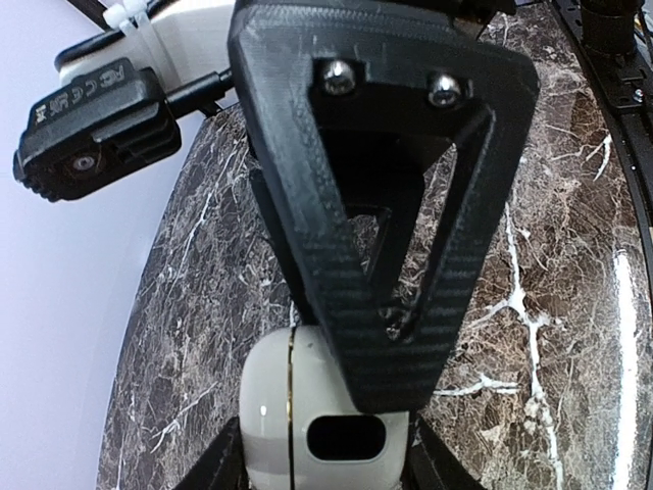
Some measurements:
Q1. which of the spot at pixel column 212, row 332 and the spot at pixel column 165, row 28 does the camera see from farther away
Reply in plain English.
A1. It's the spot at pixel column 212, row 332.

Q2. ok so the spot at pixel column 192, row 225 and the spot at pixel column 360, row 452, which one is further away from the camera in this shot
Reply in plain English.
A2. The spot at pixel column 192, row 225 lies farther out.

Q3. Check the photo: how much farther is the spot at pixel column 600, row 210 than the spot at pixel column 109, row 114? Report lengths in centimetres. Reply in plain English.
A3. About 14.5 cm.

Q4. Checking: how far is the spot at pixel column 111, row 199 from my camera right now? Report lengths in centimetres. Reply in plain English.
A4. Depth: 58.3 cm.

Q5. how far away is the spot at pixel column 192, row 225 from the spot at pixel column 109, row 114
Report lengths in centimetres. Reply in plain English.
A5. About 49.7 cm, straight-line.

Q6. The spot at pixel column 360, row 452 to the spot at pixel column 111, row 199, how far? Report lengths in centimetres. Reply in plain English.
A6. I get 66.2 cm.

